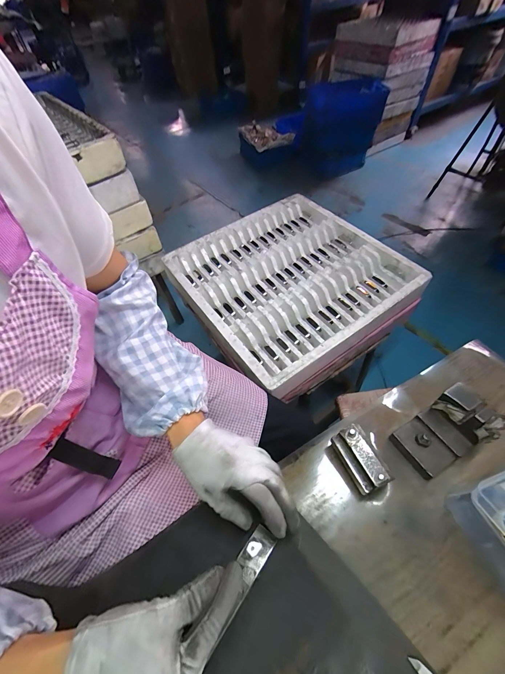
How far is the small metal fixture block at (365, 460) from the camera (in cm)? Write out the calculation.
Endpoints: (343, 429), (379, 489)
Actual size: about 8.5 cm
Apparent size = sqrt((379 - 343)^2 + (489 - 429)^2) = 70 px
Focal length: about 280 px
Depth = focal length * actual size / apparent size = 280 * 8.5 / 70 = 34.0 cm
